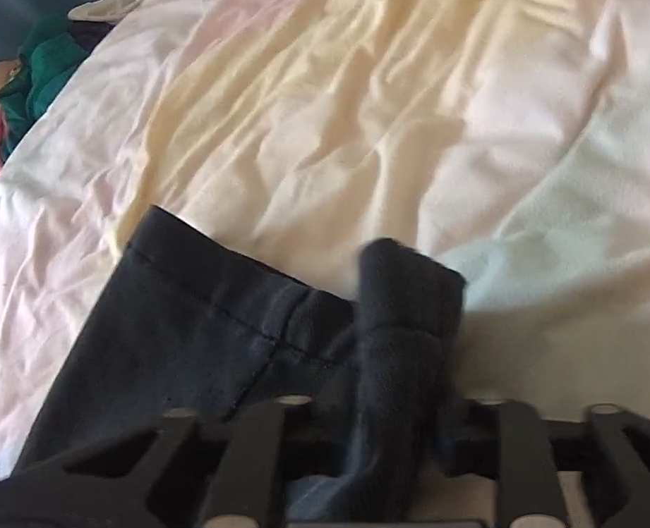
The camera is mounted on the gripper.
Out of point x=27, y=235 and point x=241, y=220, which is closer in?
point x=241, y=220

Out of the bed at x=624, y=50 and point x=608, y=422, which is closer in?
point x=608, y=422

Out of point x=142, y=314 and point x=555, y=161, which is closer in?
point x=555, y=161

